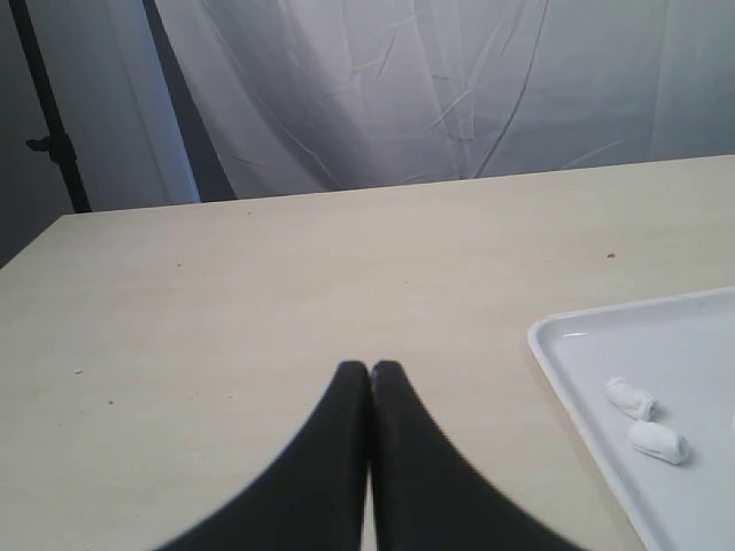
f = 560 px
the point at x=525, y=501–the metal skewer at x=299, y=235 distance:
Not visible.
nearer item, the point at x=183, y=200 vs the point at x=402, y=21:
The point at x=402, y=21.
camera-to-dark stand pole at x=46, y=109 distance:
70.7 cm.
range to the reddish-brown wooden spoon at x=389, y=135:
Can't see any reddish-brown wooden spoon.
